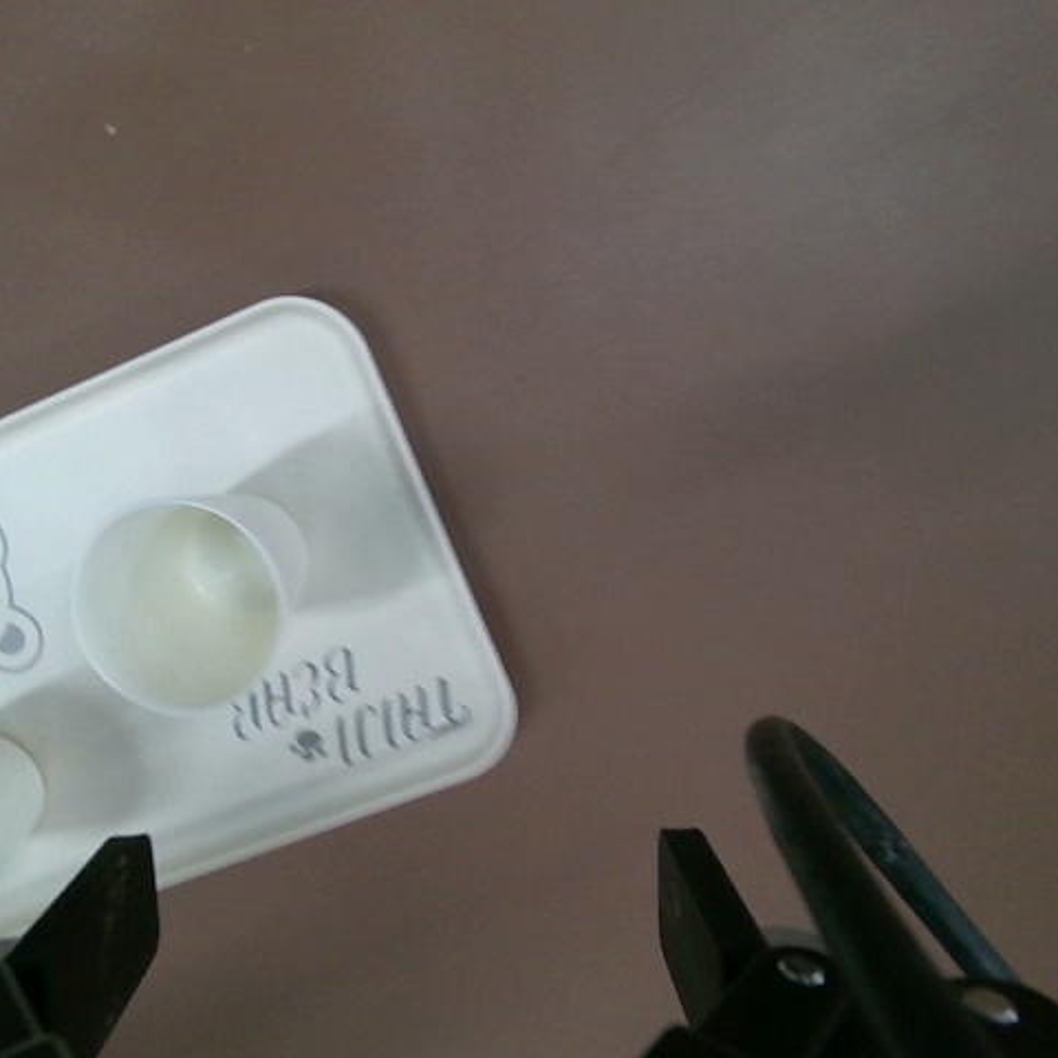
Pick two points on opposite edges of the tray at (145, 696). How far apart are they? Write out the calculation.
True size ≈ 22.5 cm
Edges: (25, 410), (217, 865)
Apparent size = √((217 - 25)² + (865 - 410)²) = 494 px
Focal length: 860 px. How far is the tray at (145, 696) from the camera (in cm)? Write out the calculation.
Distance = focal length × true size / apparent size = 860 × 22.5 / 494 = 39.2 cm
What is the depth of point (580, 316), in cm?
34.9
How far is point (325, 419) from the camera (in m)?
0.36
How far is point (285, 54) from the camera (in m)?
0.34
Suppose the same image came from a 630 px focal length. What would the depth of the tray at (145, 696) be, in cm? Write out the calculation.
Distance = focal length × true size / apparent size = 630 × 22.5 / 494 = 28.7 cm
